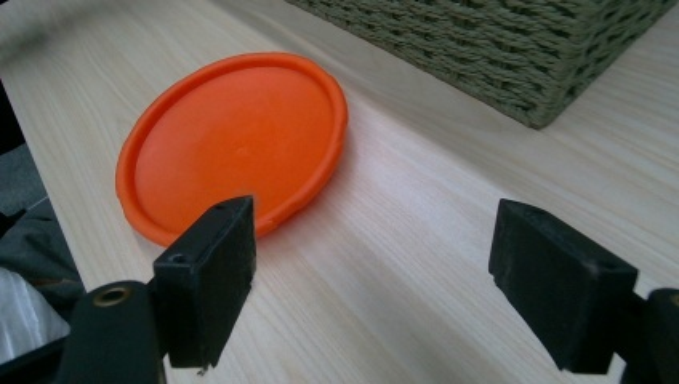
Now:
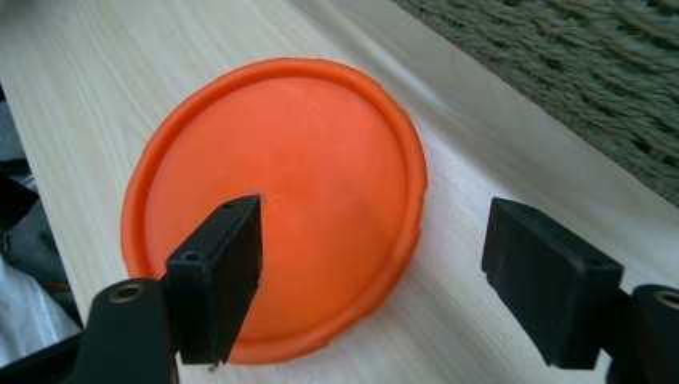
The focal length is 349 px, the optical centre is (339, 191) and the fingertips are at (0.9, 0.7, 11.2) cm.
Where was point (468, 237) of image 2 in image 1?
[389, 163]
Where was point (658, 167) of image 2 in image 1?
[501, 93]
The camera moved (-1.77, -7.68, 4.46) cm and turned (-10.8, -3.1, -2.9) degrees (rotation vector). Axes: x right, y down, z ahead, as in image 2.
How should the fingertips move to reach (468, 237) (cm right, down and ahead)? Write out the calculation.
Match in image 1: (389, 163)
Lens distortion: small
Corrected for the turn = (389, 163) rotated by (10.8, 3.1, 2.9) degrees = (414, 98)
Shift in y = 98 − 237 = -139 px
Pixels from centre = 98 − 191 = -93 px
Depth = (focal length × move down − pixels from centre × move ahead) ÷ shift = (349 × (-7.68) − (-93) × 4.46) ÷ (-139) = (-2680.32 − (-414.78)) ÷ (-139) = -2265.54 ÷ (-139) = 16.3 cm
Right of the camera = (x − centre x) × depth ÷ focal length = (468 − 339) × 16.3 ÷ 349 = 6.0 cm
Down from the camera = (y − centre y) × depth ÷ focal length = (237 − 191) × 16.3 ÷ 349 = 2.1 cm
From the fingertips = (right, down, depth) − fingertips = (6.0, 2.1, 16.3) − (0.9, 0.7, 11.2) = (5.1, 1.4, 5.1) cm
If I closed now, would that point be between the fingertips? no
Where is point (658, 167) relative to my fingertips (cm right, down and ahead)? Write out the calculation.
Match in image 1: (501, 93)
Lens distortion: small
Corrected for the turn = (501, 93) rotated by (10.8, 3.1, 2.9) degrees = (545, 23)
Shift in y = 23 − 167 = -144 px
Pixels from centre = 23 − 191 = -168 px
Depth = (focal length × move down − pixels from centre × move ahead) ÷ shift = (349 × (-7.68) − (-168) × 4.46) ÷ (-144) = (-2680.32 − (-749.28)) ÷ (-144) = -1931.04 ÷ (-144) = 13.4 cm
Right of the camera ≈ 12.4 cm
Down from the camera ≈ -1.0 cm
From the fingertips = (right, down, depth) − fingertips = (12.4, -1.0, 13.4) − (0.9, 0.7, 11.2) = (11.5, -1.7, 2.2) cm
If I closed now, would that point be between the fingertips? no
